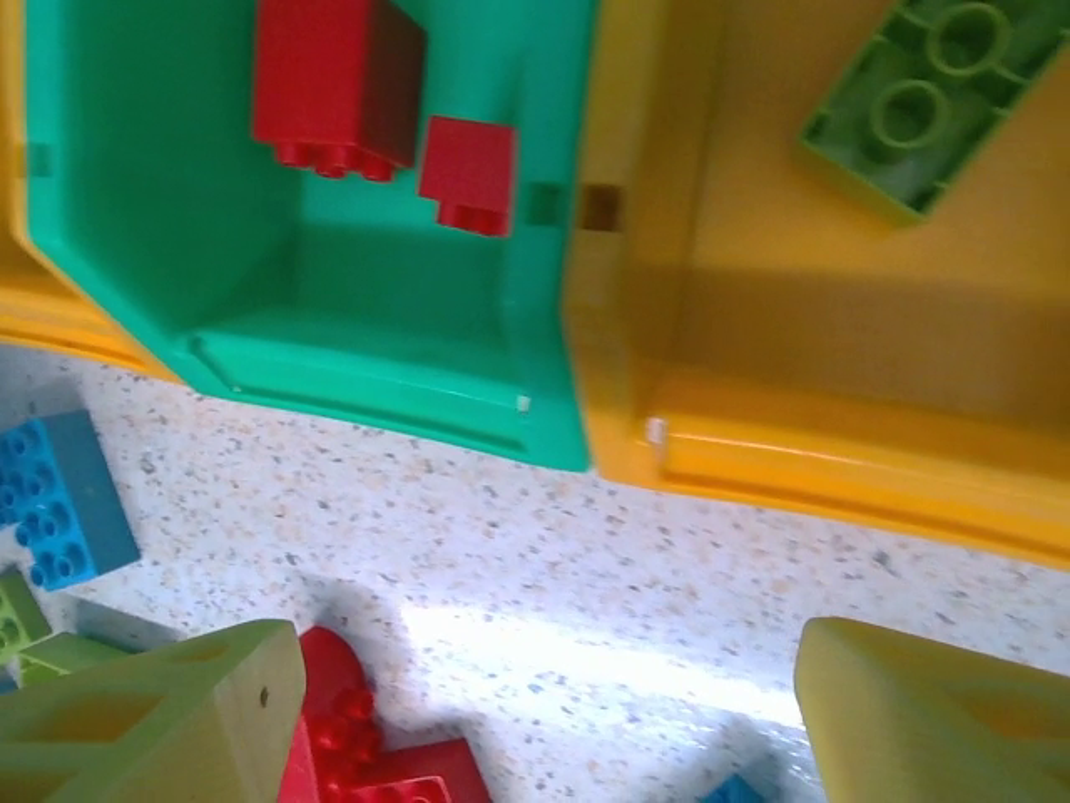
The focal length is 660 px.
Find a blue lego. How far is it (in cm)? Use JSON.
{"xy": [57, 489], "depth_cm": 24.2}
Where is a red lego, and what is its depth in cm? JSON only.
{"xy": [340, 62], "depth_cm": 16.1}
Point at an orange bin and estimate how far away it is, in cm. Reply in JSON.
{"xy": [786, 350], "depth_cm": 16.5}
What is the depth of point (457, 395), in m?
0.152
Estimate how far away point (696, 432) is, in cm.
13.3
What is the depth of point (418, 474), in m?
0.211
